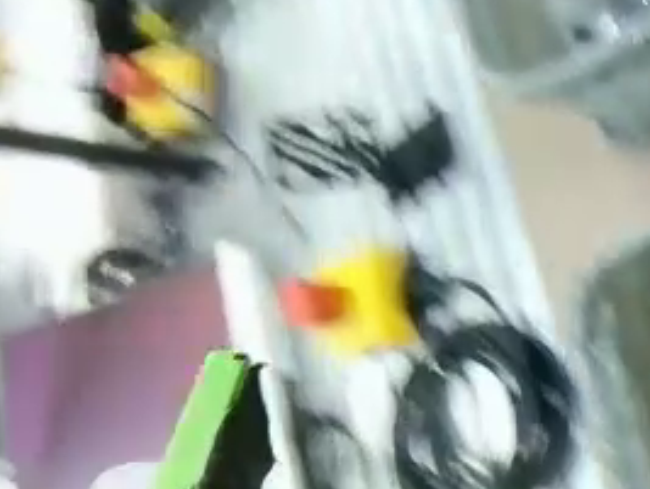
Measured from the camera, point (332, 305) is 66.2 centimeters away.
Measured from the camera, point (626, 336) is 33.0 centimeters away.
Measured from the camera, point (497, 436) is 61.2 centimeters away.
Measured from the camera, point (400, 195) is 70.9 centimeters away.
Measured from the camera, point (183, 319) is 82.5 centimeters away.
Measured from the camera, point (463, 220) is 66.5 centimeters away.
